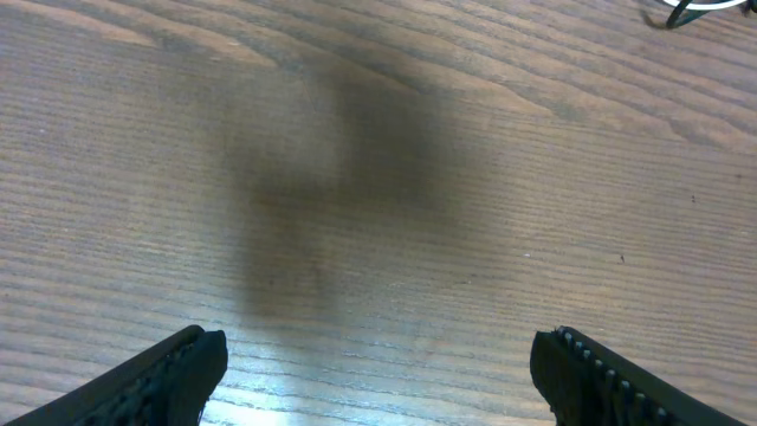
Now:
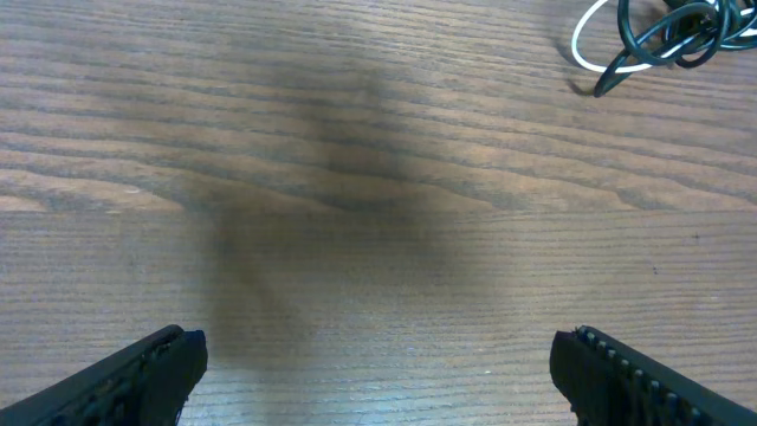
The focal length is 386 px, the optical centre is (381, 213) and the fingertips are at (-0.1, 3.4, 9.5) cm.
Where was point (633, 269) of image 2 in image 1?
[673, 193]
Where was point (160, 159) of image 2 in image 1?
[259, 19]
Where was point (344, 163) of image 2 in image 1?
[424, 53]
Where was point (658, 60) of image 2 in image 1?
out of view
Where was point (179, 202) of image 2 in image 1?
[273, 60]
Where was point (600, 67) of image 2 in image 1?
[674, 1]
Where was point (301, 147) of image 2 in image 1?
[384, 31]
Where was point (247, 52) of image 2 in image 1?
out of view
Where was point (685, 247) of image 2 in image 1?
[726, 184]
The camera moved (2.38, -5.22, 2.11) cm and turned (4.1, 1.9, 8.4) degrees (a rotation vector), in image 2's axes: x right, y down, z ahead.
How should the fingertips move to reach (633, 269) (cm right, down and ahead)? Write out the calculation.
In image 1: (673, 193)
Lens distortion: small
With the camera's turn undone = (673, 193) rotated by (-4.1, -1.9, -8.4) degrees = (648, 180)
Shift in y = 180 - 269 = -89 px
Pixels from centre = 180 - 213 = -33 px
Depth = (focal length · move down - pixels from centre · move ahead) / shift = (386 · (-5.22) - (-33) · 2.11) / (-89) = (-2014.92 - (-69.63)) / (-89) = -1945.29 / (-89) = 21.9 cm
Right of the camera ≈ 14.5 cm
Down from the camera ≈ 3.2 cm
Offset = (right, down, depth) - fingertips = (14.5, 3.2, 21.9) - (-0.1, 3.4, 9.5) = (14.6, -0.2, 12.4) cm
Would the fingertips close on that exact spot? no
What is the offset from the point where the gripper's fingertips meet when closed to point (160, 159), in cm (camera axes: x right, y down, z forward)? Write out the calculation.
In image 1: (259, 19)
Lens distortion: small
With the camera's turn undone = (259, 19) rotated by (-4.1, -1.9, -8.4) degrees = (224, 70)
Shift in y = 70 - 159 = -89 px
Pixels from centre = 70 - 213 = -143 px
Depth = (focal length · move down - pixels from centre · move ahead) / shift = (386 · (-5.22) - (-143) · 2.11) / (-89) = (-2014.92 - (-301.73)) / (-89) = -1713.19 / (-89) = 19.2 cm
Right of the camera = (x - centre x) · depth / focal length = (160 - 381) · 19.2 / 386 = -11.0 cm
Down from the camera = (y - centre y) · depth / focal length = (159 - 213) · 19.2 / 386 = -2.7 cm
Offset = (right, down, depth) - fingertips = (-11.0, -2.7, 19.2) - (-0.1, 3.4, 9.5) = (-10.9, -6.1, 9.7) cm
Would the fingertips close on that exact spot? no
